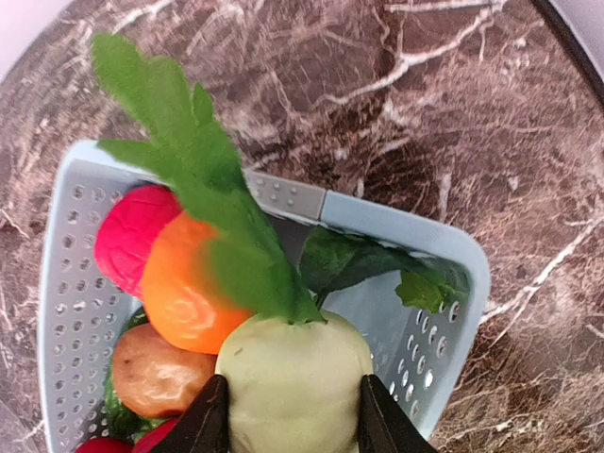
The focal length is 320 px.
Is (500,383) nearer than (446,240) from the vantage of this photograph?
No

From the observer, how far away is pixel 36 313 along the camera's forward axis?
0.265 m

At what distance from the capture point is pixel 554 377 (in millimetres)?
153

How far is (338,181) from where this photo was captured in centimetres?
19.4

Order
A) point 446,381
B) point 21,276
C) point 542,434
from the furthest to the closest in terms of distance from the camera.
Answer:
point 21,276, point 542,434, point 446,381

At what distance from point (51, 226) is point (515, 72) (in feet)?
1.005

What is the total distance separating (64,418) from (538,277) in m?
0.341

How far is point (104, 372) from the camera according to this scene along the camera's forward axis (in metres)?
0.206

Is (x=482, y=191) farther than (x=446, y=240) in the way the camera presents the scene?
Yes

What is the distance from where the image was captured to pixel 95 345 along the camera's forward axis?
19.5 centimetres

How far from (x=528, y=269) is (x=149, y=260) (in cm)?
21.2

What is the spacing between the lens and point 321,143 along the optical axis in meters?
0.197

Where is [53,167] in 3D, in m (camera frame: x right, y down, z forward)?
(-0.241, -0.060, 0.260)

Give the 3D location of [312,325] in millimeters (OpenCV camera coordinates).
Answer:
(6, 29, 91)

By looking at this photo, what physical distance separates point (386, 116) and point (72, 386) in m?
0.283

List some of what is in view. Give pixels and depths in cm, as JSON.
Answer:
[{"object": "brown potato", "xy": [156, 377], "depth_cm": 15.9}, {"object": "basket", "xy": [396, 219], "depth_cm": 10.5}, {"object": "orange", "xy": [184, 288], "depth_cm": 12.5}]

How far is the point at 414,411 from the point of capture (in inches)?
4.39

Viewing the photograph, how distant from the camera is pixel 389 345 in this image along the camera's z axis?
180 millimetres
